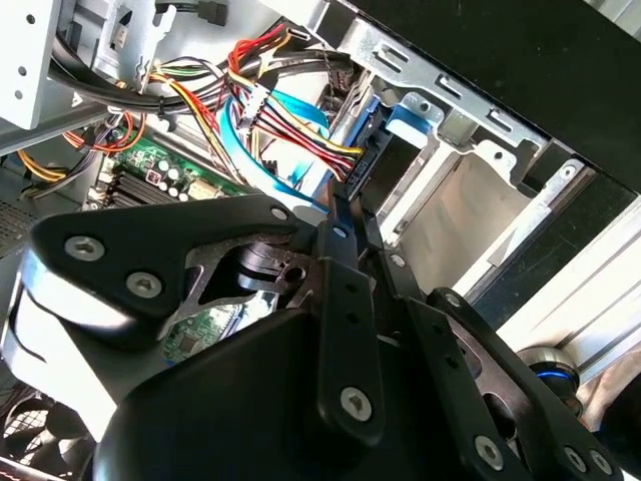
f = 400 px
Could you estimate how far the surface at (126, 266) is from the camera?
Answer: 72 millimetres.
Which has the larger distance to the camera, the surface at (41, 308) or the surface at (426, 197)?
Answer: The surface at (426, 197).
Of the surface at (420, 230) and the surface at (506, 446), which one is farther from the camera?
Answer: The surface at (420, 230).
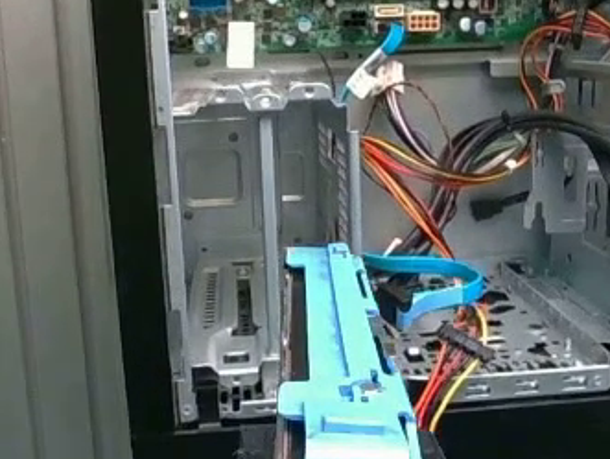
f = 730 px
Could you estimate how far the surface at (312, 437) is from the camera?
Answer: 126 millimetres.
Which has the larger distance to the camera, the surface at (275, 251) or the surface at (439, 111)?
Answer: The surface at (439, 111).
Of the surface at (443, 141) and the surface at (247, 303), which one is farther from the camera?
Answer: The surface at (443, 141).
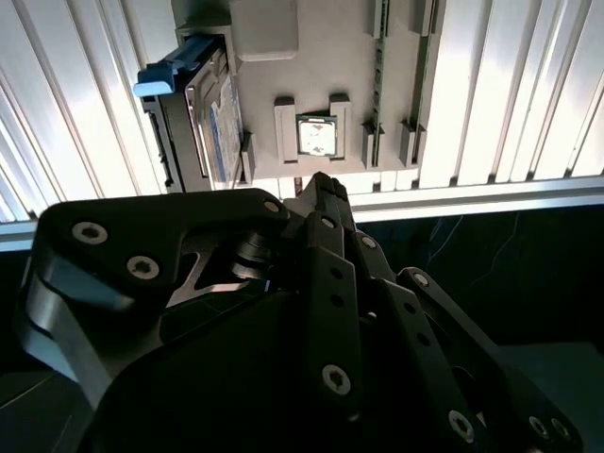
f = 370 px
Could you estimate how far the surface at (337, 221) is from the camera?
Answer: 126 millimetres.
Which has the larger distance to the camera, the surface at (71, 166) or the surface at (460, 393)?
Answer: The surface at (71, 166).
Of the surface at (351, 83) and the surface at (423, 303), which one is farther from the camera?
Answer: The surface at (351, 83).
